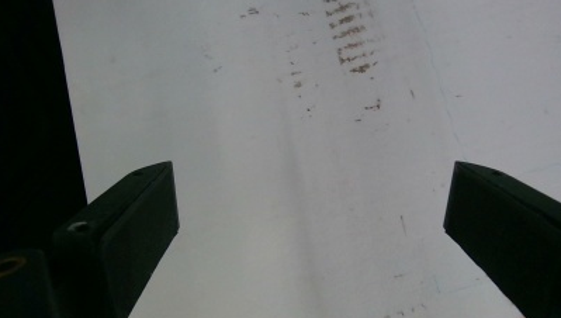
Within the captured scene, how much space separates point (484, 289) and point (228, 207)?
21.0 cm

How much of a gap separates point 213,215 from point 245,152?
0.056 m

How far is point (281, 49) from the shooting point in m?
0.255

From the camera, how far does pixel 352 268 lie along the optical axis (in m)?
0.236

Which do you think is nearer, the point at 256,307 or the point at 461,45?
the point at 256,307

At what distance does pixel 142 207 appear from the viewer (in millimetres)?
74

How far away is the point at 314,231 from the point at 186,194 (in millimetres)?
104

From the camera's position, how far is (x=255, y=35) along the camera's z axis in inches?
10.07

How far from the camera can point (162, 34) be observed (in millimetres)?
255

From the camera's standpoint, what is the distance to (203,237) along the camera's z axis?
0.238 meters

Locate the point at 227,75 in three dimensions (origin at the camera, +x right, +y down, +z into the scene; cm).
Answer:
(-4.4, -6.9, 25.2)

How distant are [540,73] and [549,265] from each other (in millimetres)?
271

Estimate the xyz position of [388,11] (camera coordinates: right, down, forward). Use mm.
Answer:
(93, -126, 259)

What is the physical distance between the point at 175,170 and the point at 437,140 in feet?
0.702

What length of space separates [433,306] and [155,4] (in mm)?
332

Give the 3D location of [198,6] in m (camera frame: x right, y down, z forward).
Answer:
(-0.069, -0.130, 0.258)

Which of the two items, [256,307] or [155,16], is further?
[155,16]

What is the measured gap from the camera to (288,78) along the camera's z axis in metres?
0.252

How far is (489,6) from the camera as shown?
0.261 meters

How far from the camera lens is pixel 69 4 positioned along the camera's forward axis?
0.846 ft

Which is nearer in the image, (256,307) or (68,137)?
(256,307)
